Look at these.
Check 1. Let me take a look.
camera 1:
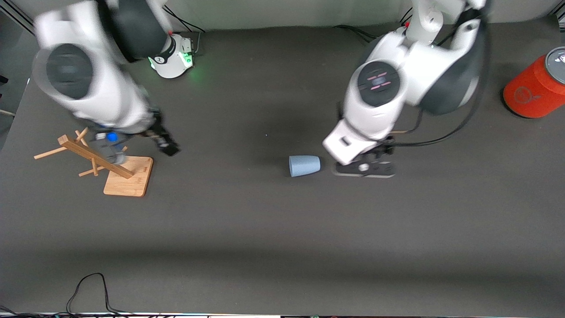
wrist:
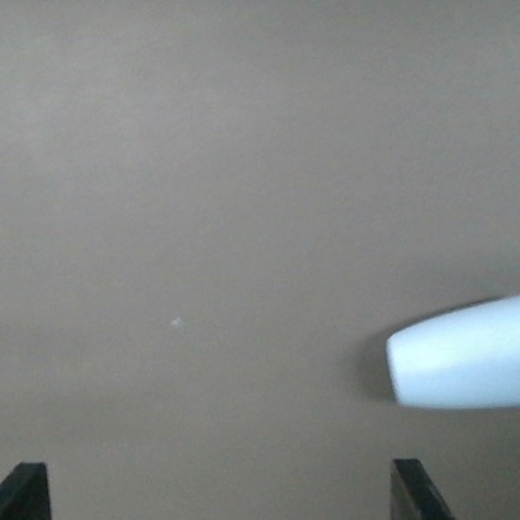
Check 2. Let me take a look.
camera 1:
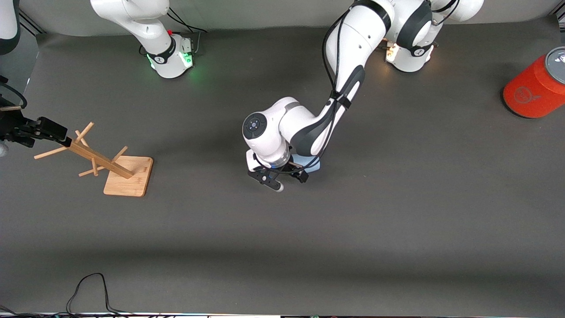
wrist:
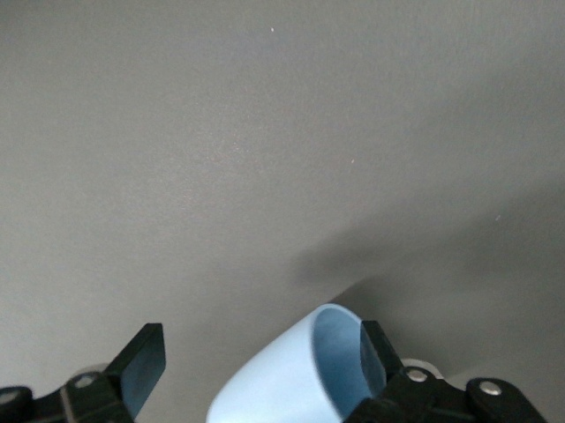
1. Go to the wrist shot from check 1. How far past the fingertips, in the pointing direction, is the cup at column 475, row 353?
About 242 mm along the axis.
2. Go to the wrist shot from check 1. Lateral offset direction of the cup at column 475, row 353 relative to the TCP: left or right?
I'd say right.
